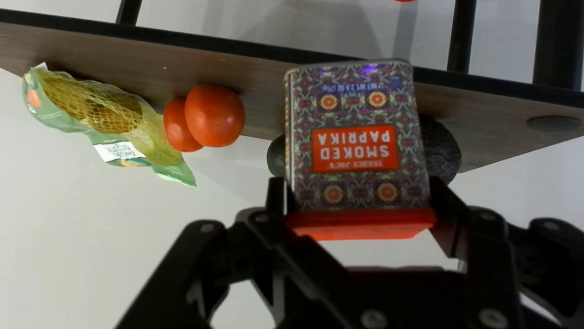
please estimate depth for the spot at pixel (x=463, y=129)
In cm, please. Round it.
31

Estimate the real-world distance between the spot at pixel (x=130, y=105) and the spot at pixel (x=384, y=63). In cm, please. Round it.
34

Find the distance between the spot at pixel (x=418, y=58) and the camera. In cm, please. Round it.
64

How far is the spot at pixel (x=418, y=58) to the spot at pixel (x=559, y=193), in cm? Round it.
36

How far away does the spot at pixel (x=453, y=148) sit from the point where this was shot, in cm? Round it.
28

